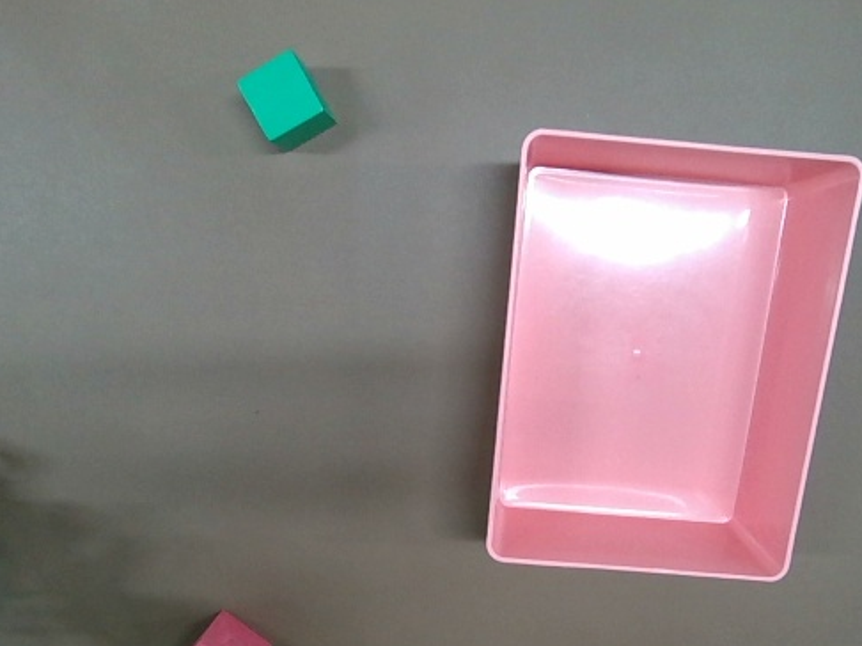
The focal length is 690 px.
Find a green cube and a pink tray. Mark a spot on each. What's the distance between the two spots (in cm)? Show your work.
Green cube: at (288, 105), depth ~ 50.8 cm
Pink tray: at (678, 274), depth ~ 58.5 cm
Difference across the image ~ 33.1 cm
Depth difference = 58.5 - 50.8 = 7.7 cm
Total distance = sqrt(difference across the image**2 + depth difference**2) = sqrt(33.1**2 + 7.7**2) = 34.0 cm
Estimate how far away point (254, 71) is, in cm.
50.3
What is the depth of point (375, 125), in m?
0.558
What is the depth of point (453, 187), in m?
0.569
